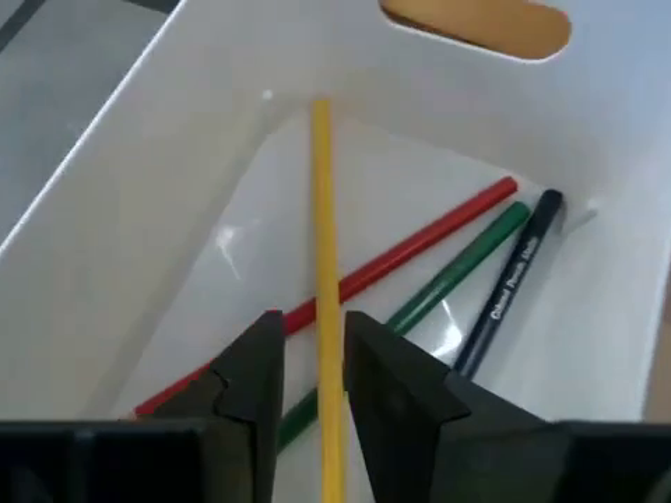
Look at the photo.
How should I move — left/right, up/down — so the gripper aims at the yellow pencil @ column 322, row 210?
0.2 inches right / 0.5 inches up

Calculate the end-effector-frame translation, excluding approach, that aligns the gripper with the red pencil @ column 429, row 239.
1.8 inches right / 0.2 inches up

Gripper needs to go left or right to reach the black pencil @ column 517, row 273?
Right

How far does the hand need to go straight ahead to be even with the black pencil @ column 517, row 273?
About 2.0 inches

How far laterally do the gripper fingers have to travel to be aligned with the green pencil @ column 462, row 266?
2.2 inches right

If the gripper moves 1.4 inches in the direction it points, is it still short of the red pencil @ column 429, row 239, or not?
Yep

